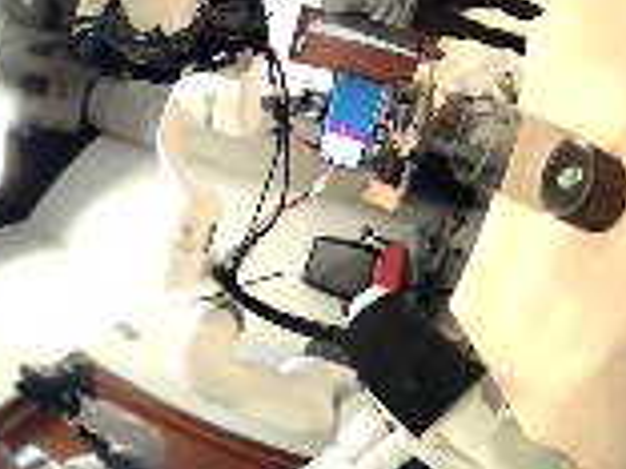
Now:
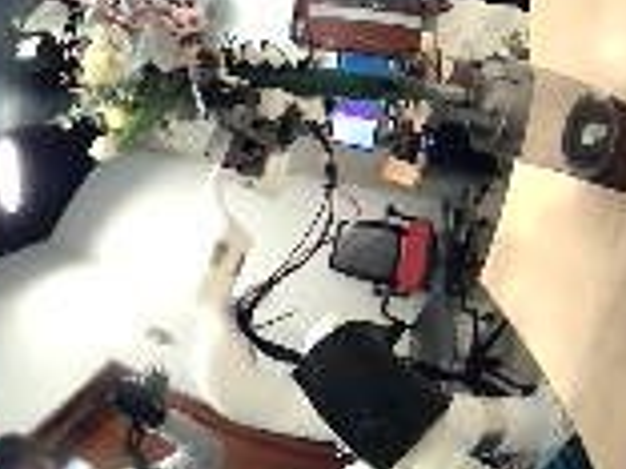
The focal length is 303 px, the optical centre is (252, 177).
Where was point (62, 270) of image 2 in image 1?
[32, 253]
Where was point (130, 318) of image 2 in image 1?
[98, 312]
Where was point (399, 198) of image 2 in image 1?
[376, 221]
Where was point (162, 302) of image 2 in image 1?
[129, 297]
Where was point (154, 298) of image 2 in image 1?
[122, 292]
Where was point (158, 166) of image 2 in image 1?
[142, 161]
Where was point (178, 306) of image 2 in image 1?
[144, 305]
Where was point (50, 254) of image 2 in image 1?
[22, 236]
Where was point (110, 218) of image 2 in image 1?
[88, 207]
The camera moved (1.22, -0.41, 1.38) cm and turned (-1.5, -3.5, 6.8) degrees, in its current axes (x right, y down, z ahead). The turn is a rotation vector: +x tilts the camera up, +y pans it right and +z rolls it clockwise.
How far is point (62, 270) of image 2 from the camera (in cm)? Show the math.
In image 1: (32, 253)
Lens distortion: too large to triangulate
Estimated depth ≈ 199.3 cm
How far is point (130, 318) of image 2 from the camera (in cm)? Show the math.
In image 1: (98, 312)
Lens distortion: too large to triangulate
Estimated depth ≈ 171.4 cm
